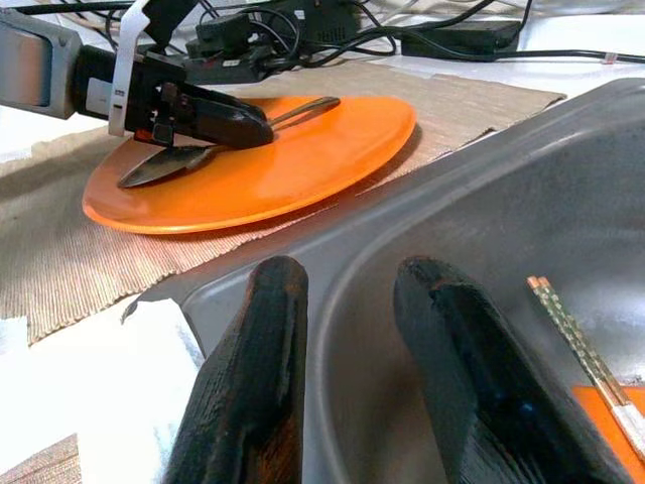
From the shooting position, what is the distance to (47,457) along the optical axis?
12.3 centimetres

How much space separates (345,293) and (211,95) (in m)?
0.196

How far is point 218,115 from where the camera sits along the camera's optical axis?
0.963 ft

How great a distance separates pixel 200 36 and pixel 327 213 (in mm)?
430

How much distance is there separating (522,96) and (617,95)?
2.69 inches

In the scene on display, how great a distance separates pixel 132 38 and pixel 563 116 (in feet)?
0.988

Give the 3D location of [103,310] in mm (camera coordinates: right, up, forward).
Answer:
(-98, -33, 182)

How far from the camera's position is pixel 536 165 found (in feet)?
0.890

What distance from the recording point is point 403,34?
53.0 centimetres

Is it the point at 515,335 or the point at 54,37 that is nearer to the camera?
the point at 515,335

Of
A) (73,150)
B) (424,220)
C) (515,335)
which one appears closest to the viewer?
(515,335)

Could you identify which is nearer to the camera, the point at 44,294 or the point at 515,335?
the point at 515,335

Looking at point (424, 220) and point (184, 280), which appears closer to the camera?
point (184, 280)

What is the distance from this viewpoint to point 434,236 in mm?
233

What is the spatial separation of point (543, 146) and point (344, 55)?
0.385 meters

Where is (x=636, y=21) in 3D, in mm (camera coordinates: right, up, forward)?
(300, 205, 387)

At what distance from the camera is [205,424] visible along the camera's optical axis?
5.7 centimetres

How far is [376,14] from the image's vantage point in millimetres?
647

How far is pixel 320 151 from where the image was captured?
0.287 meters

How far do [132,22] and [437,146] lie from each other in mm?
206

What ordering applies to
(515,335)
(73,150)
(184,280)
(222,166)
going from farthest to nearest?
1. (73,150)
2. (222,166)
3. (184,280)
4. (515,335)

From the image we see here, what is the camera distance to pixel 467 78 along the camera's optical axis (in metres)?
0.411

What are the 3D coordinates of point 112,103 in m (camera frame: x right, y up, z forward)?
(-0.128, 0.082, 0.249)
